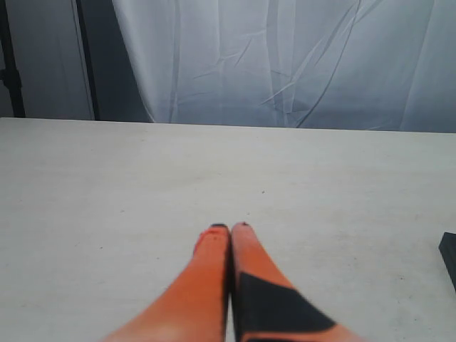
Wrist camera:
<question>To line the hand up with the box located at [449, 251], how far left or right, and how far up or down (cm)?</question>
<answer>right 23.7 centimeters, then down 15.8 centimeters</answer>
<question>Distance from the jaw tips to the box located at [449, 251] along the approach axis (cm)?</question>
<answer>22.0 centimeters</answer>
